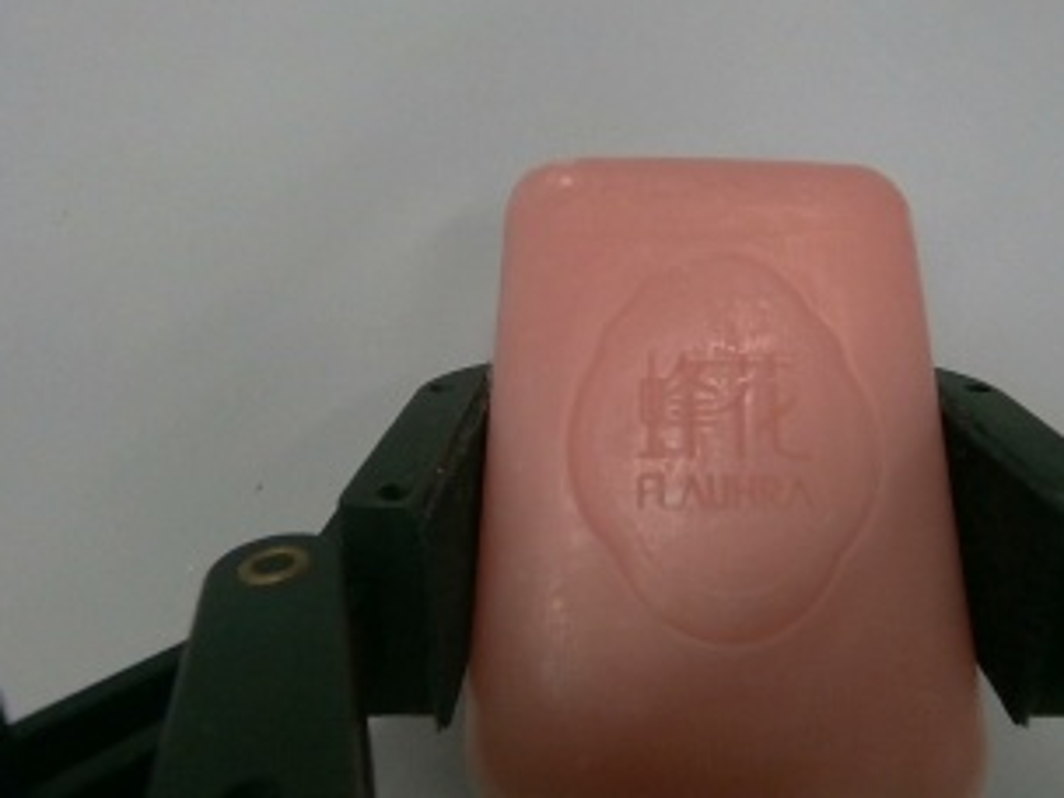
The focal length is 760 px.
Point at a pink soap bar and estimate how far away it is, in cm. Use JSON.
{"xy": [726, 631], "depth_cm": 6.8}
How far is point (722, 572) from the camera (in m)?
0.07
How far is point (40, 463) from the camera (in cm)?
10.8
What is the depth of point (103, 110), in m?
0.13
